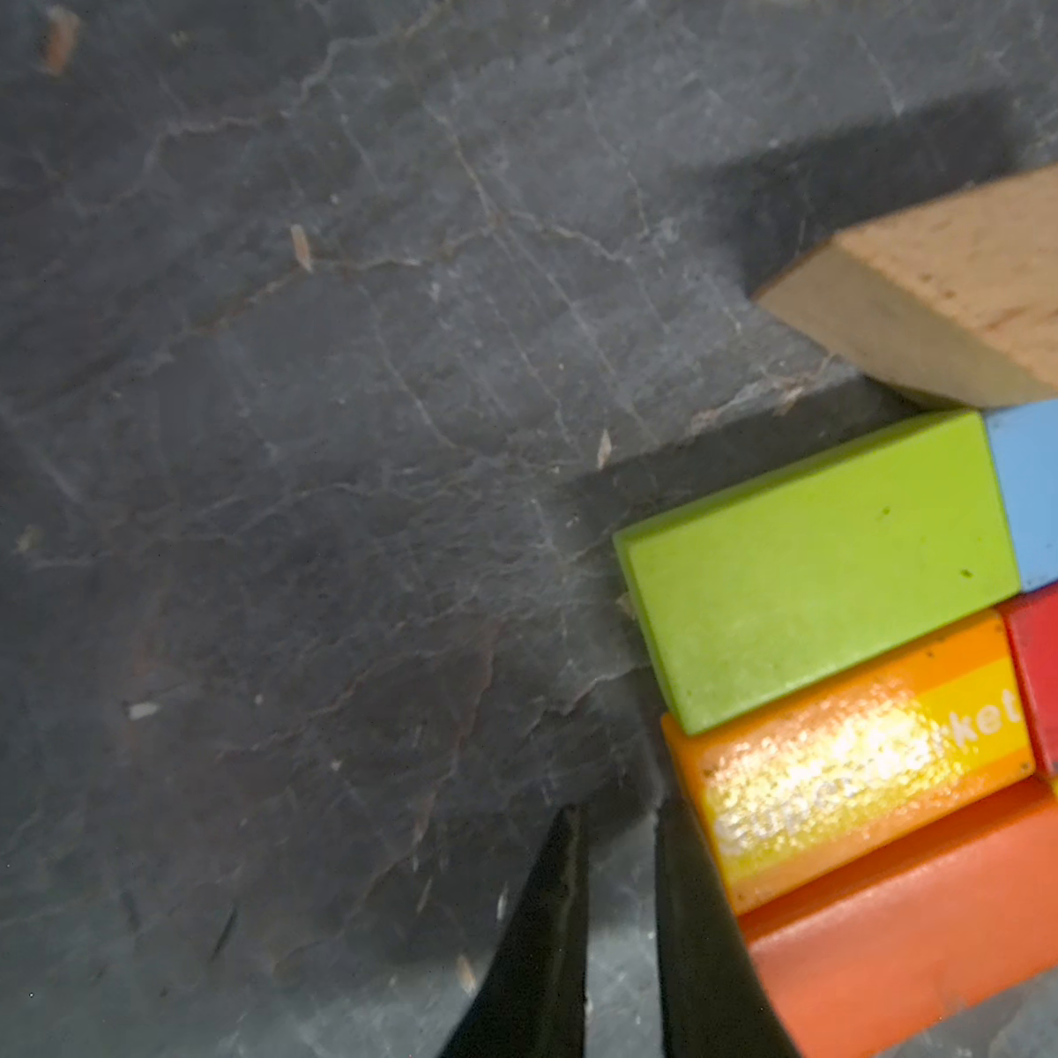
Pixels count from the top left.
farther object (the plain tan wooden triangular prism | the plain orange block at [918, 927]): The plain orange block
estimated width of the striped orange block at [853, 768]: 2.9 cm
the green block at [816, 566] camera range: 9.2 cm
